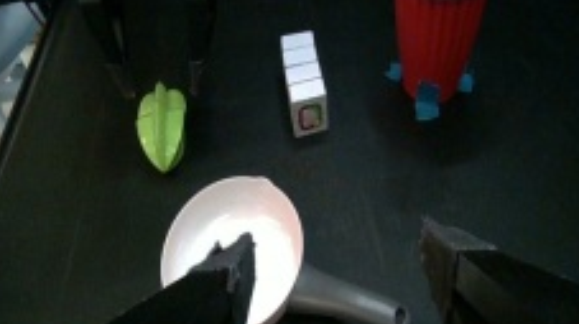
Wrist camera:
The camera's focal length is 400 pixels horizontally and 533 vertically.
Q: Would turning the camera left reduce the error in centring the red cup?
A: no
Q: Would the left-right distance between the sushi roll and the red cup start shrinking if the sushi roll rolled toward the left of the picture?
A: no
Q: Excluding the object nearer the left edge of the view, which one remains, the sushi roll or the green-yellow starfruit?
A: the sushi roll
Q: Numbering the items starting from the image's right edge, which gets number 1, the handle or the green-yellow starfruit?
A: the handle
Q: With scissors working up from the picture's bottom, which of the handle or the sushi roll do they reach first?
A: the handle
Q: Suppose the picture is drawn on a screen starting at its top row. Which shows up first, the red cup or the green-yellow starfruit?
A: the red cup
